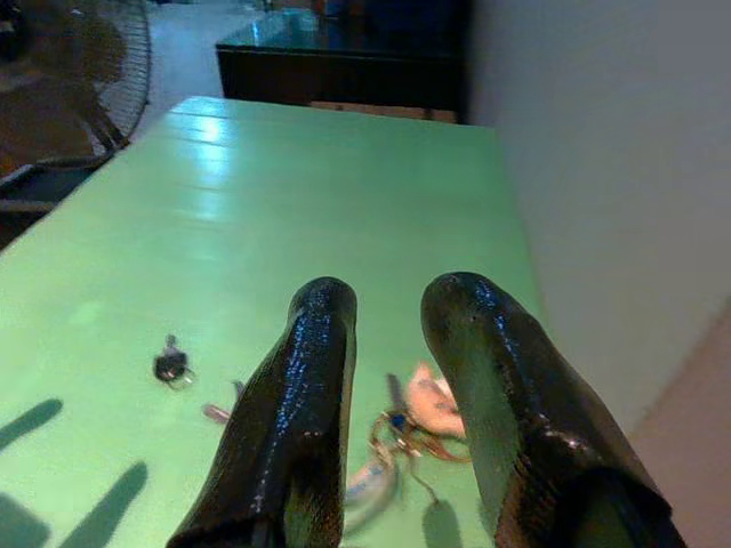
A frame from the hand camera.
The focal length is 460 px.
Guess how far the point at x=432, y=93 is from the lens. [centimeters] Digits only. 93.2
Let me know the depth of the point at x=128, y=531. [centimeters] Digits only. 23.4
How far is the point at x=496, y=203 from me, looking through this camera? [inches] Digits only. 19.4
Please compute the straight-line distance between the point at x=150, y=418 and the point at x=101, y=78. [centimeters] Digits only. 76.4
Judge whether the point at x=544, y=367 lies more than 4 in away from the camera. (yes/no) no
